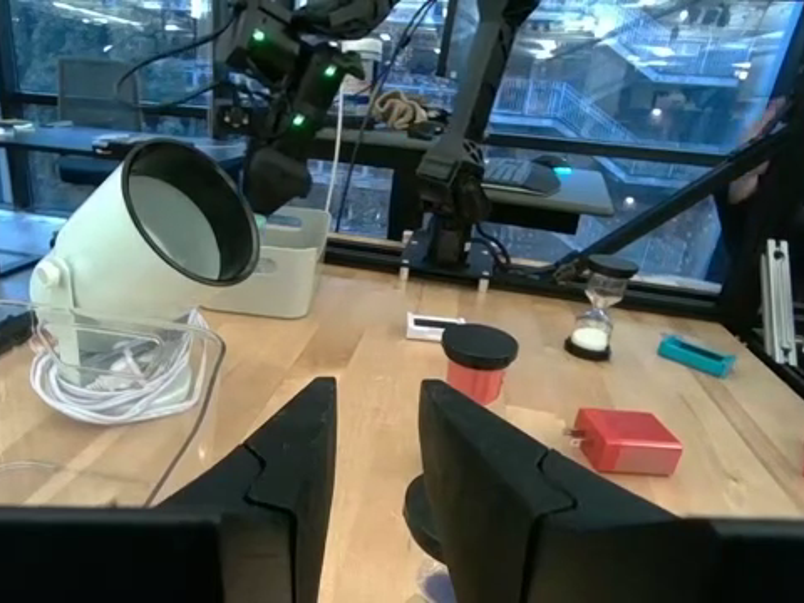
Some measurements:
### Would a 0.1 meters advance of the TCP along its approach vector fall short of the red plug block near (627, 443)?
yes

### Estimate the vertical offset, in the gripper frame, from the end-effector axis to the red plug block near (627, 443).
down by 0.160 meters

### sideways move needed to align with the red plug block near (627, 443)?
right by 0.198 meters

